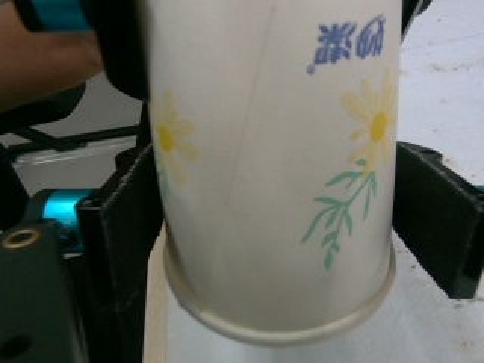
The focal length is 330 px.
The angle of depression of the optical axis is 43°.
